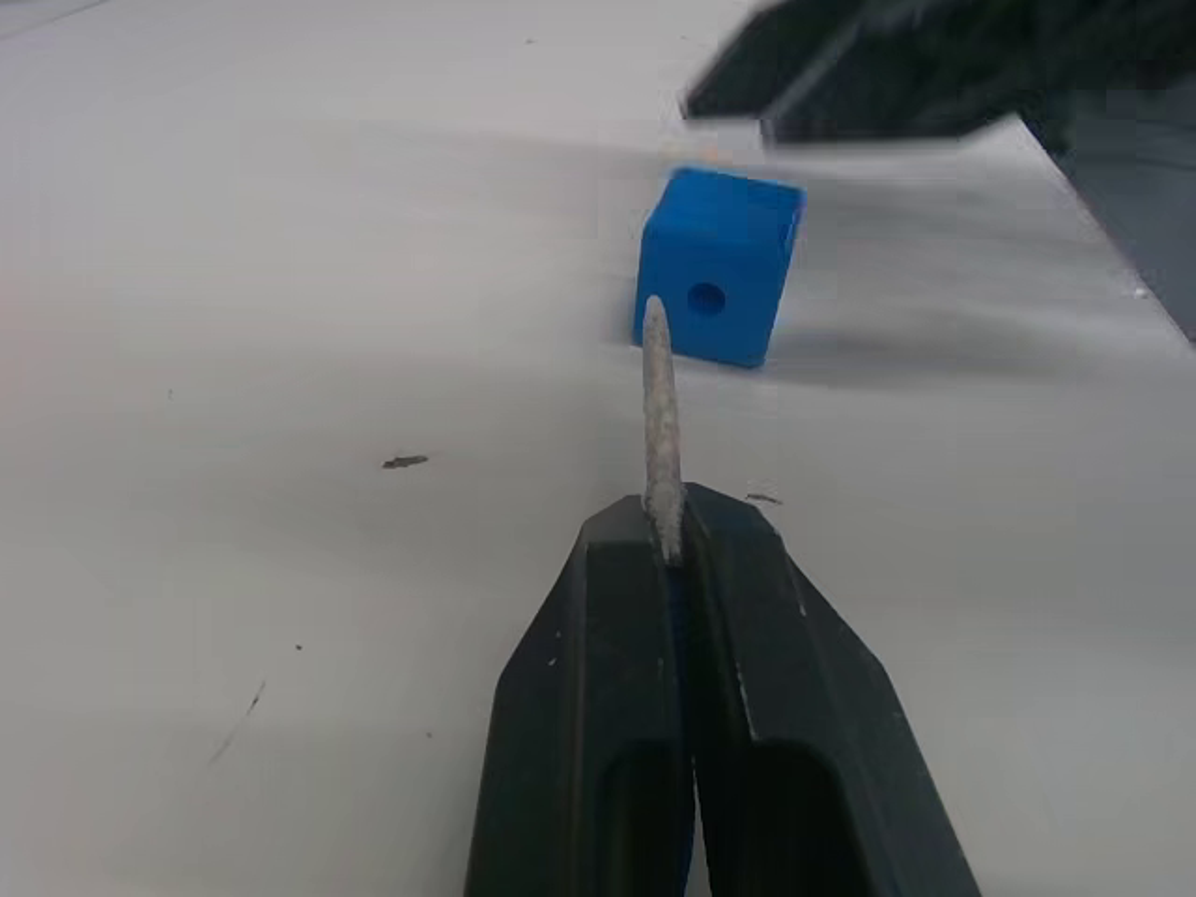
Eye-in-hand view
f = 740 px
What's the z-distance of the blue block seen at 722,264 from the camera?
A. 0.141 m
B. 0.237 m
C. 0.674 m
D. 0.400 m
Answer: A. 0.141 m
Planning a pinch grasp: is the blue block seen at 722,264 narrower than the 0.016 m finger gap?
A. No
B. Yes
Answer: A. No
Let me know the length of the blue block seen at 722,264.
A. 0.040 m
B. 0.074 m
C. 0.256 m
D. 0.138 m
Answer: A. 0.040 m
